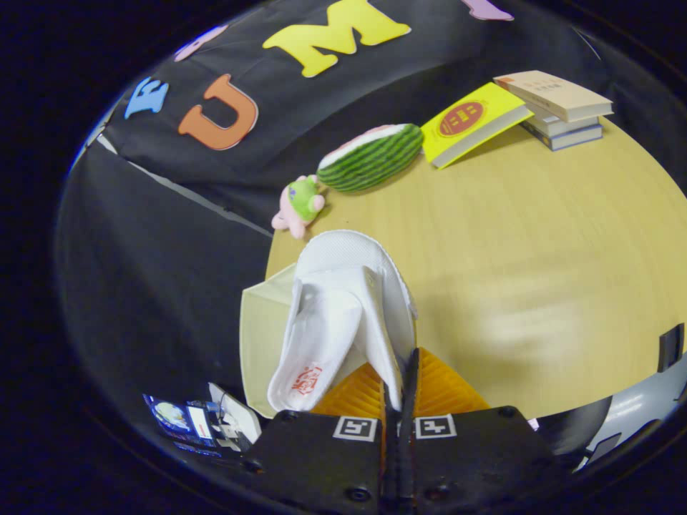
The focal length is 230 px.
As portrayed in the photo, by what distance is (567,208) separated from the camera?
0.746 feet

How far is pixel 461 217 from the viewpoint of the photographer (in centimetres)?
36.2

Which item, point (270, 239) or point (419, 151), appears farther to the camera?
point (270, 239)

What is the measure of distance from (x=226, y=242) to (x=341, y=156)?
0.83 metres

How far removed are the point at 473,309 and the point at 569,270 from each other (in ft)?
0.53

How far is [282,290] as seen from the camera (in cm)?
42.7

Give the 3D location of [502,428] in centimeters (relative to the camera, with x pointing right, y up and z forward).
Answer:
(4.6, -6.5, 4.2)

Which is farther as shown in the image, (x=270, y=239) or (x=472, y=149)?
(x=270, y=239)

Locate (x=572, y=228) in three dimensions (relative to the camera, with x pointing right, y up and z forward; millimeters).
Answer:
(322, 55, 214)

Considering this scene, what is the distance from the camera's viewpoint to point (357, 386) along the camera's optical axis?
9.6cm

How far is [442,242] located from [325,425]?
370 mm

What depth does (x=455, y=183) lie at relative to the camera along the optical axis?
0.40 m

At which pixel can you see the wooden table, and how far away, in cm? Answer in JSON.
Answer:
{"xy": [539, 236], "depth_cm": 25.3}

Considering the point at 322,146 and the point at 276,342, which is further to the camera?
the point at 322,146

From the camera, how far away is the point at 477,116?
0.33 metres

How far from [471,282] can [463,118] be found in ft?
1.30

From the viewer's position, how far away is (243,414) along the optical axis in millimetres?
664

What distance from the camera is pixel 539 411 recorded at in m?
0.16

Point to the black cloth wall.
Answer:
[167, 236]
